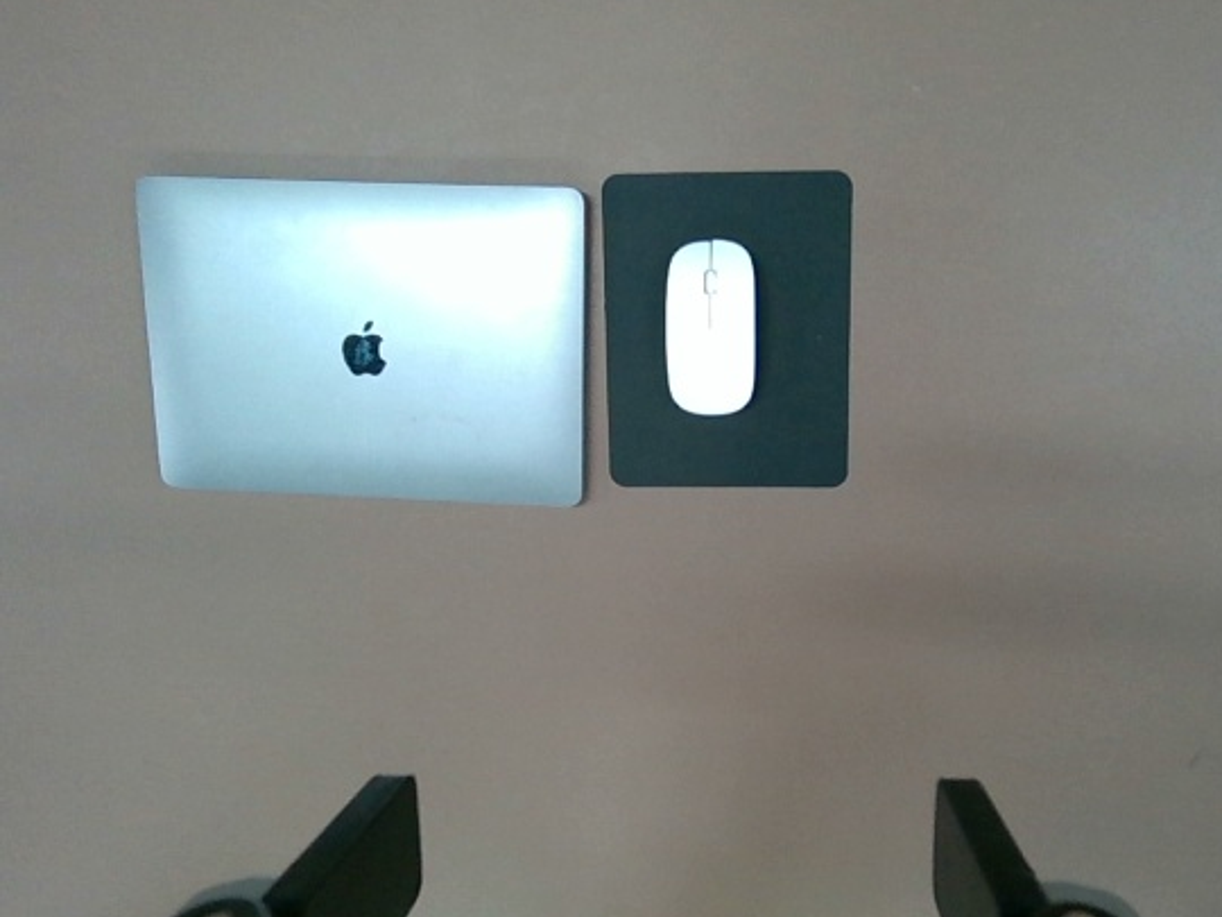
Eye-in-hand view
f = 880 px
**Question:** Suppose the silver laptop is dragged straight away from the mouse. Which way does it move in the camera's view, right or left?
[1] right [2] left
**Answer:** 2

**Question:** Shifting my gaze from the silver laptop to the mouse in this shot, do my eyes move right or left?
[1] right [2] left
**Answer:** 1

**Question:** If you rescaled a life-size picture of the silver laptop to the real size of the mouse, would it get bigger?
[1] yes [2] no
**Answer:** 2

